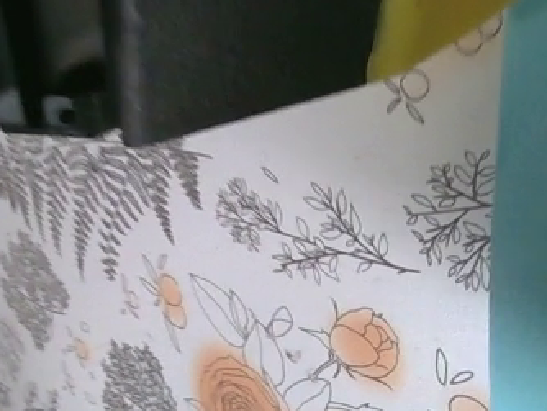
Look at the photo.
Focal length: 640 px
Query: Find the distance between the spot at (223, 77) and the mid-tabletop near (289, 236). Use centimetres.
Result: It's about 7.7 cm.
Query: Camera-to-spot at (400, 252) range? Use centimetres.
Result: Looks like 13.2 cm.
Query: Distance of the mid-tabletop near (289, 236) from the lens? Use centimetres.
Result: About 15.3 cm.
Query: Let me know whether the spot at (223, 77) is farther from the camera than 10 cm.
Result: nope
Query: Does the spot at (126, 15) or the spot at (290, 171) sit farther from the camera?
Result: The farther one is the spot at (290, 171).
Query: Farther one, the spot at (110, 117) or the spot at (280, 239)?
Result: That would be the spot at (280, 239).
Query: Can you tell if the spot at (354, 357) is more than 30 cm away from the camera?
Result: nope
